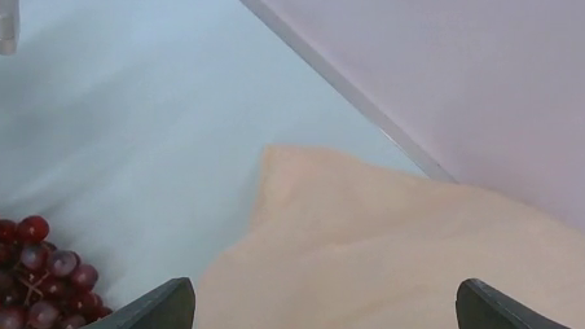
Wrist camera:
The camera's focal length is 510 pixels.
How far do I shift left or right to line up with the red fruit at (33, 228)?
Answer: About 22.8 centimetres to the left.
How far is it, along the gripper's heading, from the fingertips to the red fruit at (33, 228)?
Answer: Still 16.7 centimetres.
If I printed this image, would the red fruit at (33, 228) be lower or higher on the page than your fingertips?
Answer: The red fruit at (33, 228) is higher in the image.
